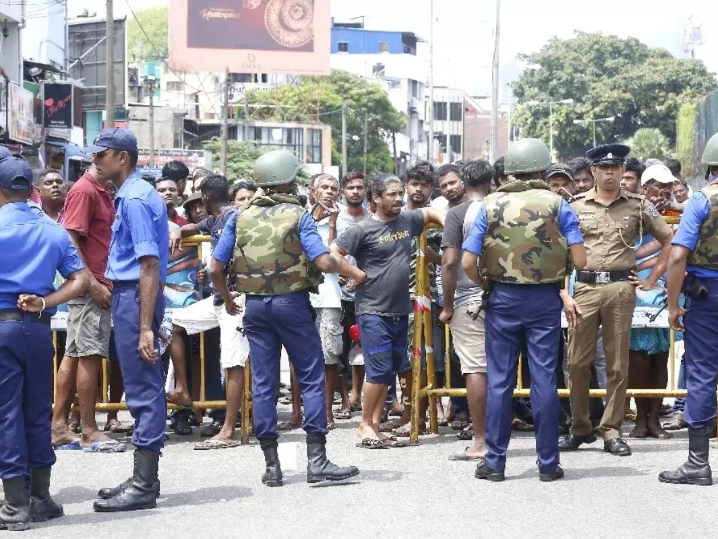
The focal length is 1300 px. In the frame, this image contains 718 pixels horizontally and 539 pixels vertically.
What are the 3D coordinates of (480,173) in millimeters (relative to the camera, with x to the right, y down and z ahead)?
(827, -652, 8887)

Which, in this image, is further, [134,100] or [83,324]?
[134,100]

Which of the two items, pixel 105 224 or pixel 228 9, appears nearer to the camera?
pixel 105 224

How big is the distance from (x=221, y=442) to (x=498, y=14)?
39.1m

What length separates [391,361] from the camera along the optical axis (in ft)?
29.8

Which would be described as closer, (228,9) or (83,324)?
(83,324)

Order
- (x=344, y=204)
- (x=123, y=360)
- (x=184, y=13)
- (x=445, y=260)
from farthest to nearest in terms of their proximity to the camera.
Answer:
1. (x=184, y=13)
2. (x=344, y=204)
3. (x=445, y=260)
4. (x=123, y=360)

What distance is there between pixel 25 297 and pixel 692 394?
384cm

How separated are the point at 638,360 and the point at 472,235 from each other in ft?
8.09

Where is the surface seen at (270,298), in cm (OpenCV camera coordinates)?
(-53, 17, 784)

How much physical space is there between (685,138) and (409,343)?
29775 millimetres

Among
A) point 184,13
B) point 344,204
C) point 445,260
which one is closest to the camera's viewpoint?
point 445,260

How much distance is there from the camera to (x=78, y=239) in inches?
353

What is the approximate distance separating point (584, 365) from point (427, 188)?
2.09 metres

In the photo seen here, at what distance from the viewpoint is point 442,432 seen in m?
9.94

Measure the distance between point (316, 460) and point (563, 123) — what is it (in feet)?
234

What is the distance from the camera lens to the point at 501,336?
7.90m

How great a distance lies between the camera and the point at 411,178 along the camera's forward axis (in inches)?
397

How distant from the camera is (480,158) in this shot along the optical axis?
9.48 m

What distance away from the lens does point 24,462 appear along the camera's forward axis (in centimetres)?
683

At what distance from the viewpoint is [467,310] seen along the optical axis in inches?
350

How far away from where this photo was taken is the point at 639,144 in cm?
5628

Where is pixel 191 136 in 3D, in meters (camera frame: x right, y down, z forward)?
(-9.21, -7.29, 71.67)
